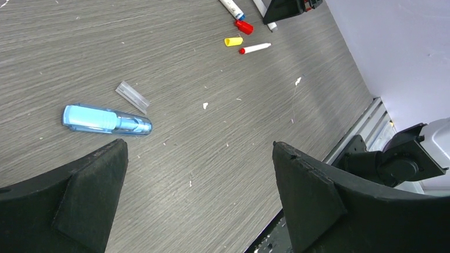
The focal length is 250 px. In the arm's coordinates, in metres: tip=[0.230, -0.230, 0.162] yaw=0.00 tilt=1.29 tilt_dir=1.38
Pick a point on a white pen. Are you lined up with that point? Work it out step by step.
White pen: pixel (261, 7)
Where the gripper would land if lowered straight down: (125, 173)
Offset right in the image ≈ 0.210 m
Offset up in the image ≈ 0.315 m
Image right, in the arm's axes = (cos(yaw), sin(yaw)) = (cos(0.00), sin(0.00)) = (1.000, 0.000)
Image up, in the arm's axes = (-sin(yaw), cos(yaw)) = (0.000, 1.000)
Move = offset right × image right + offset up × image up = 0.210 × (1.000, 0.000) + 0.315 × (0.000, 1.000) = (0.210, 0.315) m
New position = tip + move = (0.230, -0.230) + (0.210, 0.315) = (0.440, 0.085) m
Length of the move = √(0.210² + 0.315²) = 0.379 m
Lined up (within 0.02 m)? 0.379 ≥ 0.02, so no
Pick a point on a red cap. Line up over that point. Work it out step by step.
Red cap: pixel (244, 26)
Where the gripper would land if lowered straight down: (125, 173)
Offset right in the image ≈ 0.164 m
Offset up in the image ≈ 0.250 m
Image right, in the arm's axes = (cos(yaw), sin(yaw)) = (cos(0.00), sin(0.00)) = (1.000, 0.000)
Image up, in the arm's axes = (-sin(yaw), cos(yaw)) = (0.000, 1.000)
Move = offset right × image right + offset up × image up = 0.164 × (1.000, 0.000) + 0.250 × (0.000, 1.000) = (0.164, 0.250) m
New position = tip + move = (0.230, -0.230) + (0.164, 0.250) = (0.394, 0.020) m
Length of the move = √(0.164² + 0.250²) = 0.299 m
Lined up to begin with (within 0.02 m)? 0.299 ≥ 0.02, so no
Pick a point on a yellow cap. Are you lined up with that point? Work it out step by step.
Yellow cap: pixel (231, 42)
Where the gripper would land if lowered straight down: (125, 173)
Offset right in the image ≈ 0.139 m
Offset up in the image ≈ 0.211 m
Image right, in the arm's axes = (cos(yaw), sin(yaw)) = (cos(0.00), sin(0.00)) = (1.000, 0.000)
Image up, in the arm's axes = (-sin(yaw), cos(yaw)) = (0.000, 1.000)
Move = offset right × image right + offset up × image up = 0.139 × (1.000, 0.000) + 0.211 × (0.000, 1.000) = (0.139, 0.211) m
New position = tip + move = (0.230, -0.230) + (0.139, 0.211) = (0.369, -0.019) m
Length of the move = √(0.139² + 0.211²) = 0.253 m
Lined up (within 0.02 m)? 0.253 ≥ 0.02, so no
